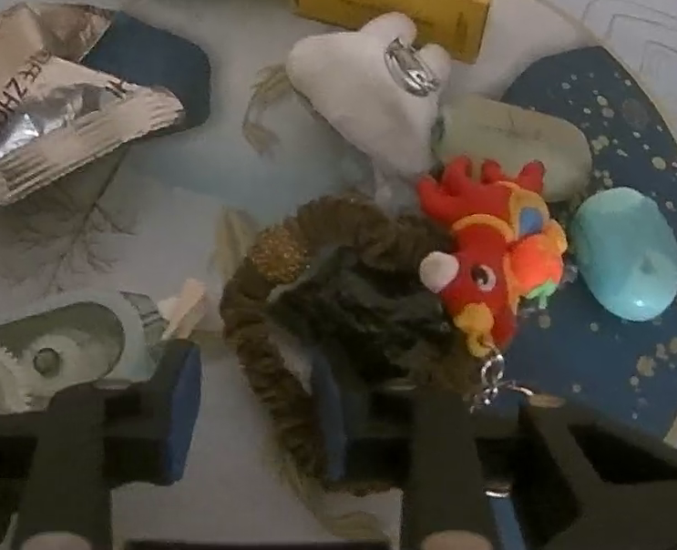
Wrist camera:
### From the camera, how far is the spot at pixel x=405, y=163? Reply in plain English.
Around 19.7 cm.

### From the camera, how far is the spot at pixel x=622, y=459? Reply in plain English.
Around 8.1 cm.

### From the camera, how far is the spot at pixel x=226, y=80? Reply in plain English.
Around 23.0 cm.

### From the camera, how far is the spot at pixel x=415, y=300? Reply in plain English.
Around 16.0 cm.

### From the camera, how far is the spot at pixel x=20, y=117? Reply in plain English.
Around 17.4 cm.

